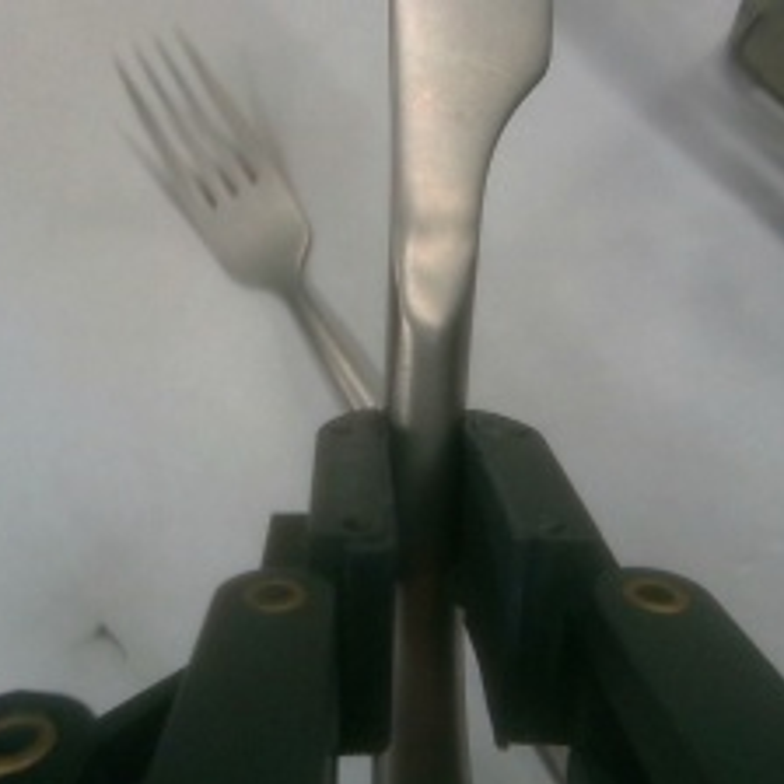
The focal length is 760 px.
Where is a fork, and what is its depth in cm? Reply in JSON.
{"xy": [215, 166], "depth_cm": 19.6}
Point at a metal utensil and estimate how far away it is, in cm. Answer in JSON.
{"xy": [474, 43], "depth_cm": 8.3}
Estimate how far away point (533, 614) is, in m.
0.072
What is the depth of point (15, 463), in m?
0.183
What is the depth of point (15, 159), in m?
0.207
